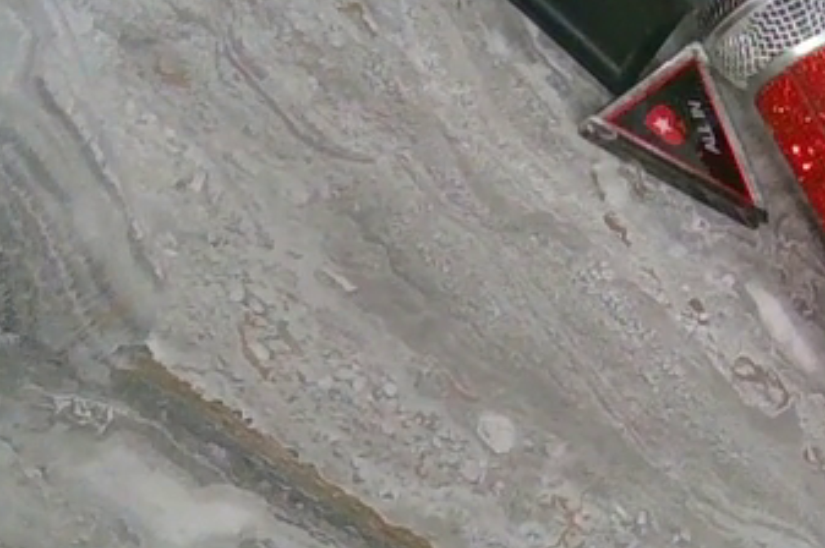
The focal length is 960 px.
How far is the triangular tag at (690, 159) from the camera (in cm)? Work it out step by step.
Actual size: about 5.2 cm
Endpoints: (637, 85), (731, 216)
Size in pixels = sqrt((731 - 637)^2 + (216 - 85)^2) = 161 px
Distance from the camera = focal length * actual size / size in pixels = 960 * 5.2 / 161 = 31.0 cm
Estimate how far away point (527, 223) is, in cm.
27.0
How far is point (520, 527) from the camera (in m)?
0.228
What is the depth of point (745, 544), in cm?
25.5
